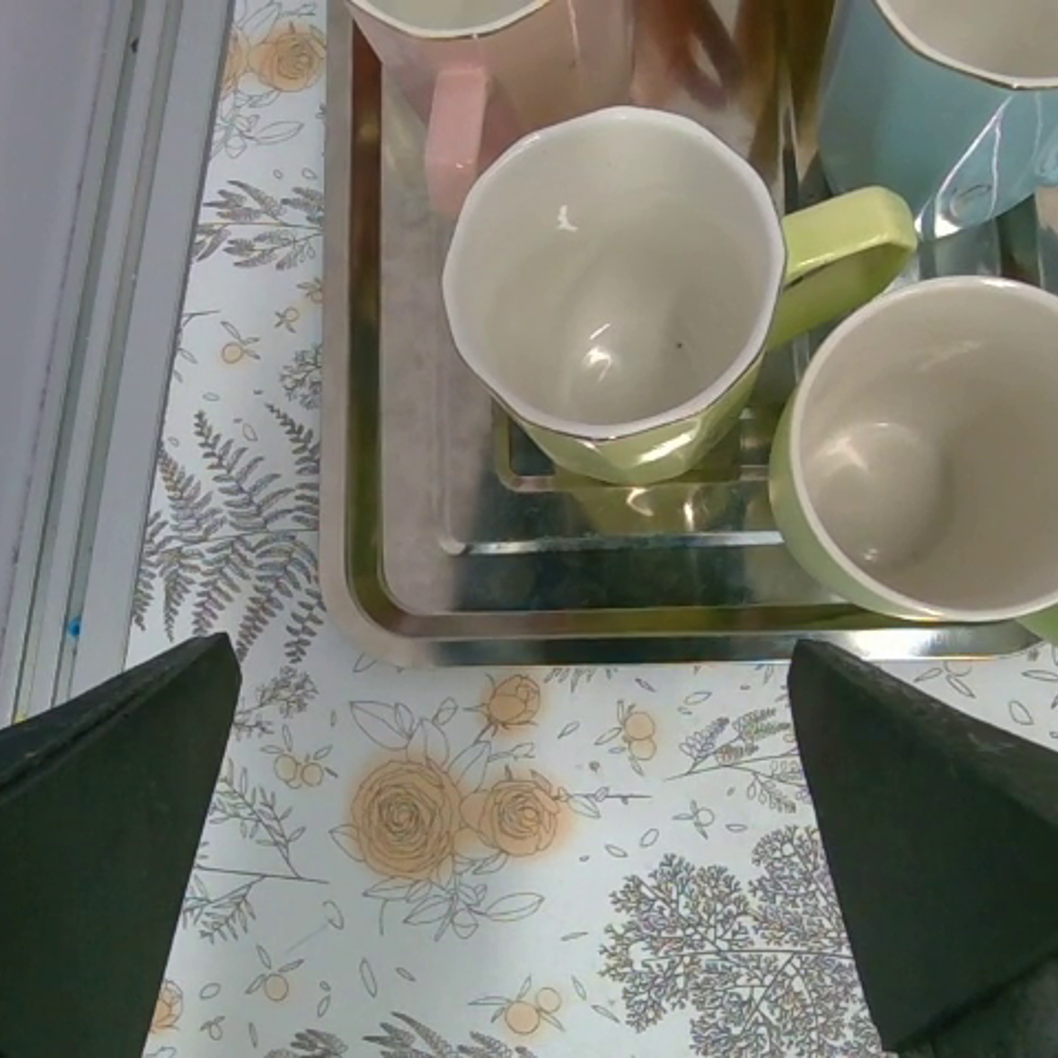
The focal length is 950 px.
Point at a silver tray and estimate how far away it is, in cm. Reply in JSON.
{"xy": [501, 563], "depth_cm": 33.9}
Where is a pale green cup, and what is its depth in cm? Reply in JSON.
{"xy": [962, 452], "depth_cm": 30.6}
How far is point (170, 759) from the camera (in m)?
0.122
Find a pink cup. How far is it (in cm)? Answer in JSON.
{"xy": [501, 67], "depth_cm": 25.5}
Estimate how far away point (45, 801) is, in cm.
9.1
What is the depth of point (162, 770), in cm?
12.0
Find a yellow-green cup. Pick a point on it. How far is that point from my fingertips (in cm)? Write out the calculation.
Where the fingertips would meet: pixel (508, 659), depth ≈ 14.9 cm
Yellow-green cup: pixel (631, 276), depth ≈ 31.8 cm
Forward = object depth - fingertip depth = 31.8 - 14.9 = 16.9 cm
Right of the fingertips ≈ 3.9 cm
Down from the fingertips ≈ -10.7 cm
Distance = √(forward² + right² + down²) = √(16.9² + 3.9² + (-10.7)²) = 20.4 cm
